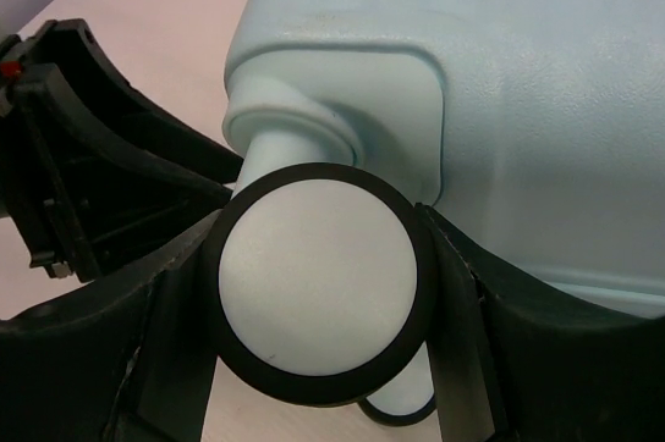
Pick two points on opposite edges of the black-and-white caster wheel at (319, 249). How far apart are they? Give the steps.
Physical size ≈ 4.9 cm
Endpoints: (319, 164), (319, 405)
Apparent size = 405 − 164 = 241 px
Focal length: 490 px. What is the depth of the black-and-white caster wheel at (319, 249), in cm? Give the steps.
Depth = focal length × physical size ÷ apparent size = 490 × 4.9 ÷ 241 = 10.0 cm
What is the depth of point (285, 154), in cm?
13.2
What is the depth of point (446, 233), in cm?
11.6
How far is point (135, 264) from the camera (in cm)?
10.0
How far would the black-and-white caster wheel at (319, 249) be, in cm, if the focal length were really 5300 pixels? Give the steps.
Depth = focal length × physical size ÷ apparent size = 5300 × 4.9 ÷ 241 = 107.8 cm
